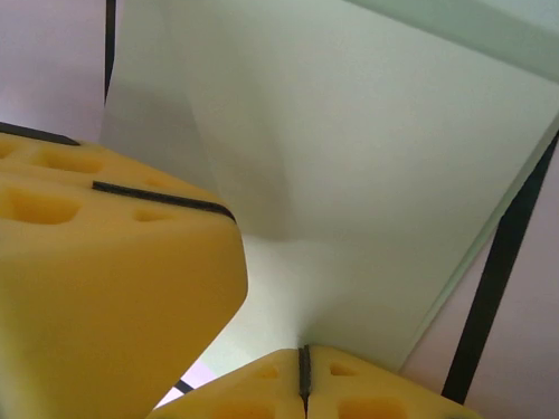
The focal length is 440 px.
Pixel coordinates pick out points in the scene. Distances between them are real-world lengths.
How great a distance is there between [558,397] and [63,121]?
0.448 feet

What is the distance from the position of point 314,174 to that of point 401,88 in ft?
0.07

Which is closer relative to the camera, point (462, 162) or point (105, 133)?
point (462, 162)

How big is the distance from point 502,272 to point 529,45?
0.03 metres

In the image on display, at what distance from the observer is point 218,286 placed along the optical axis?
2.69 inches

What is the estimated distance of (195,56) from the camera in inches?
3.80

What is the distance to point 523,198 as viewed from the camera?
6.4 centimetres

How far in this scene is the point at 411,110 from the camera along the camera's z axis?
2.81 inches

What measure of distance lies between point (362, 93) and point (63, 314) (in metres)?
0.06

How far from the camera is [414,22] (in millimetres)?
69

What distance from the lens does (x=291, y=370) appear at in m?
0.08

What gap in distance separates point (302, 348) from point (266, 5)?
67mm

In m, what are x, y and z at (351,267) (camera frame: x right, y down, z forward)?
(0.014, 0.011, 0.084)

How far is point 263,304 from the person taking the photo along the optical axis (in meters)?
0.10

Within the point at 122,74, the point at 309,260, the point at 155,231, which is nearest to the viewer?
the point at 155,231

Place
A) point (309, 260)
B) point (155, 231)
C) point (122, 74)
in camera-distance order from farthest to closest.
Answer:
point (122, 74), point (309, 260), point (155, 231)

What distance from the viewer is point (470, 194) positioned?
69mm

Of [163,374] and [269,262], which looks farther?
[269,262]

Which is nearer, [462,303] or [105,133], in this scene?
[462,303]

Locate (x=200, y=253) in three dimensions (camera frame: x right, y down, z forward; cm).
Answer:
(-1.1, 0.6, 6.4)

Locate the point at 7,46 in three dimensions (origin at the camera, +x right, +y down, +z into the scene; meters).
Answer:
(-0.085, -0.051, 0.141)

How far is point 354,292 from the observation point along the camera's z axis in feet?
0.28
